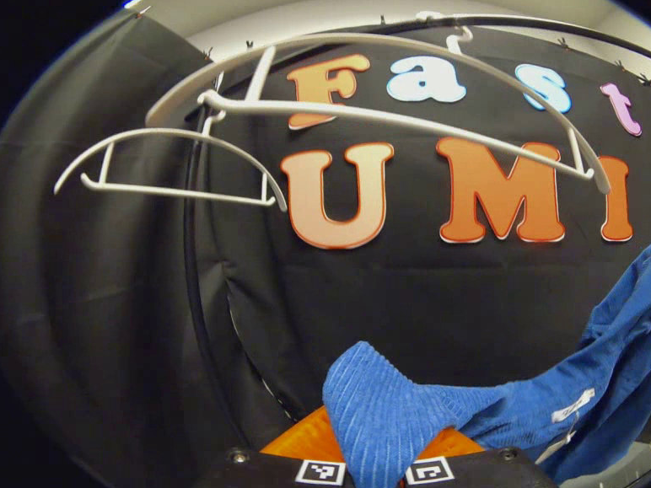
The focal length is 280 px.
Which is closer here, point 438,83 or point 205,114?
point 205,114

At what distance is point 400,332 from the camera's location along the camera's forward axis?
670 mm

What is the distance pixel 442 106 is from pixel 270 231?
2.110 feet

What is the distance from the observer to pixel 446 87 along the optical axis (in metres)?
0.609

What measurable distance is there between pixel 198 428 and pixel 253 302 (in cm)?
48.9

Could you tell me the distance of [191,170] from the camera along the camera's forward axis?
1.125 feet

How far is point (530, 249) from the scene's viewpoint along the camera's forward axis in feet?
1.820

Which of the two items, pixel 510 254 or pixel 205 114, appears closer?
pixel 205 114

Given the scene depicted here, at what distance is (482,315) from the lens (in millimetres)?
598

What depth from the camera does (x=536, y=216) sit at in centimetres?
54.1

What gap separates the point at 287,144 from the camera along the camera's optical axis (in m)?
0.751

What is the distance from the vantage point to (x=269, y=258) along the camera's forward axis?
0.799m

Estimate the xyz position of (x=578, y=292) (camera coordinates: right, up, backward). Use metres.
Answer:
(0.705, -0.149, -0.496)

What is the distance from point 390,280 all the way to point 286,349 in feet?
1.389

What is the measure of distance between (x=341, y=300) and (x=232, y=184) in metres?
0.520

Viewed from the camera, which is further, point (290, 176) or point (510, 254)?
point (290, 176)

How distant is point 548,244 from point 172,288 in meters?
1.017

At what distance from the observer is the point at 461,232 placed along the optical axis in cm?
61.1

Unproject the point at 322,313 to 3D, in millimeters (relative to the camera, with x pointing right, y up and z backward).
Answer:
(-12, -220, -738)

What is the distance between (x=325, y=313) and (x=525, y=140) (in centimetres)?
80.9

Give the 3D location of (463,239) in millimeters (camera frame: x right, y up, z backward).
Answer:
(345, 16, -615)
